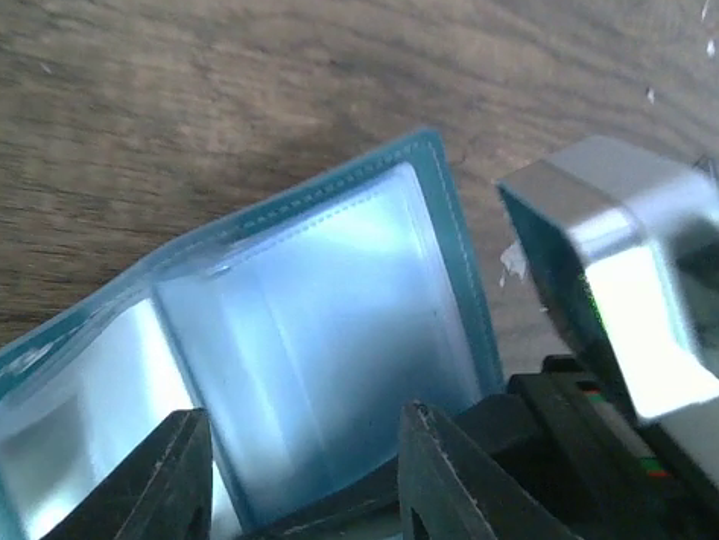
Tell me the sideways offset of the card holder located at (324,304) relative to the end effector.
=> right by 0.5 centimetres
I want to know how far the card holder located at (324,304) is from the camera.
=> 14.8 centimetres
